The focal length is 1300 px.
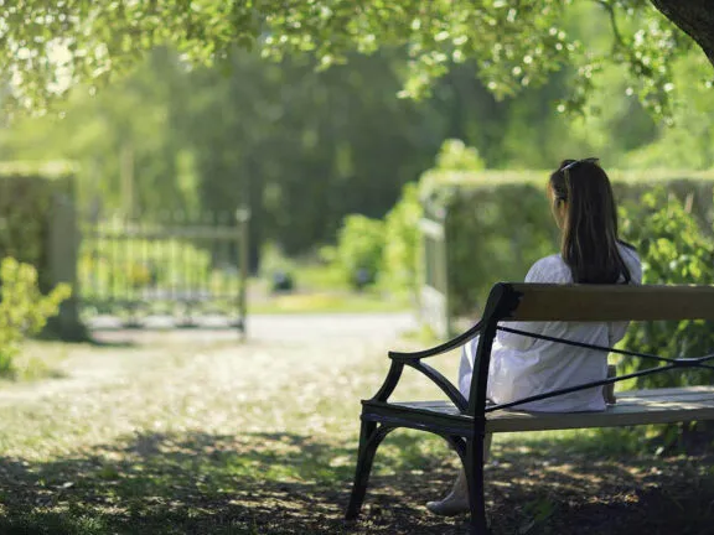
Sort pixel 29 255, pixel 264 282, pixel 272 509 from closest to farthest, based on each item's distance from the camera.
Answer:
pixel 272 509, pixel 29 255, pixel 264 282

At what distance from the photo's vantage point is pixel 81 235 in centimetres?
1397

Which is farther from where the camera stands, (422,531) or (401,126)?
(401,126)

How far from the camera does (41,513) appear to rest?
17.0 feet

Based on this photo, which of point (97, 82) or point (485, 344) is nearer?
point (485, 344)

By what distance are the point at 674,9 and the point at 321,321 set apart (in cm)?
1277

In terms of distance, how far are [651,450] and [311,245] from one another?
3302cm

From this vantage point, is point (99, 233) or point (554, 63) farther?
point (99, 233)

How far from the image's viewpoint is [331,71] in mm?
37937

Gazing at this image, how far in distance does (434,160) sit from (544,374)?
33.8 m

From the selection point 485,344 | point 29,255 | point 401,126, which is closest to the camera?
point 485,344

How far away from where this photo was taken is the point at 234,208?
40.7 m

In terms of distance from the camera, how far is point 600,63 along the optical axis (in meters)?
8.15

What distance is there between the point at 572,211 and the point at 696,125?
57.7ft

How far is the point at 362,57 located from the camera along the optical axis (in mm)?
37750

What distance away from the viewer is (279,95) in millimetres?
39060

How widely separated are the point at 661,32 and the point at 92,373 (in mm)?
5404

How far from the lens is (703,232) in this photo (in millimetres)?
7768

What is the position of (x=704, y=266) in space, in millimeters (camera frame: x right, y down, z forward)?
(1885, -3, 7041)

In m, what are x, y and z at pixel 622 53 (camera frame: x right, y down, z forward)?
(1.58, -1.27, 7.73)

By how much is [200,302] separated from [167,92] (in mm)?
25493

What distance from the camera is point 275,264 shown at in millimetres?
31576

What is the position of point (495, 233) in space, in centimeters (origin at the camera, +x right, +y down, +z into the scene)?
(144, -36, 1352)
